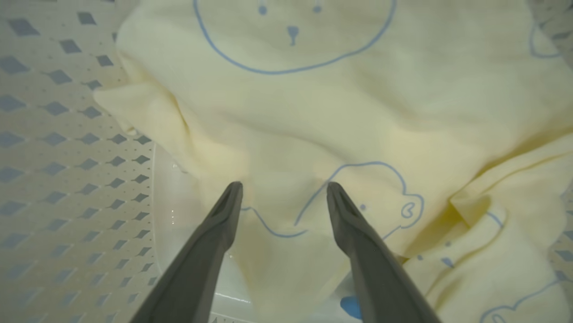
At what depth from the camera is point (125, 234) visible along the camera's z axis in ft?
0.480

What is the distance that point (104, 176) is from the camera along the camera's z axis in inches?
5.11

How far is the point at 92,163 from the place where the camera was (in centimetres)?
12.5
